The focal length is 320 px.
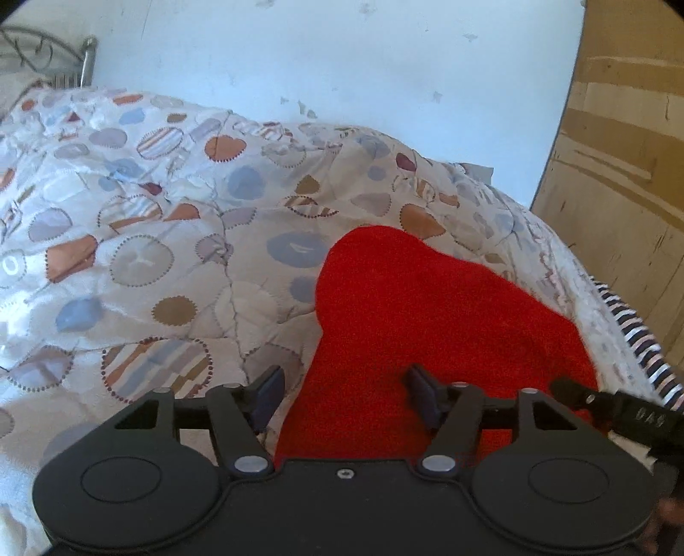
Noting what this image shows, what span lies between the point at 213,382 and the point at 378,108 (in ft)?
4.122

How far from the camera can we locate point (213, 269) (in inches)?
11.11

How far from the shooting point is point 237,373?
0.679 ft

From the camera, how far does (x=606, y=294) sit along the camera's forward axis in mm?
579

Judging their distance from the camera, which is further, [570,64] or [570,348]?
[570,64]

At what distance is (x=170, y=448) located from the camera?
5.9 cm

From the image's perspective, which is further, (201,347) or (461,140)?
(461,140)

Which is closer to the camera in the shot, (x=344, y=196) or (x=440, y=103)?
(x=344, y=196)

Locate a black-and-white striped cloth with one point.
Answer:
(641, 342)

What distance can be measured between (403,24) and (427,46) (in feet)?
0.447

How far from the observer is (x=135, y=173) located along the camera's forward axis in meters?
0.349

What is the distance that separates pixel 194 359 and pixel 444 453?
0.190 meters

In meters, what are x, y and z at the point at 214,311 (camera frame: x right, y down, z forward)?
(-0.108, 0.013, 0.247)

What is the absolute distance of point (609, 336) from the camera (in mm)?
363

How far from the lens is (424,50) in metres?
0.979

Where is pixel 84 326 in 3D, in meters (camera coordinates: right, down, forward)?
(-0.205, 0.025, 0.188)

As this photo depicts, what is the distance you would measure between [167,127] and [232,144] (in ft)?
0.497

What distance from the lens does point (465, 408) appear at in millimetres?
85
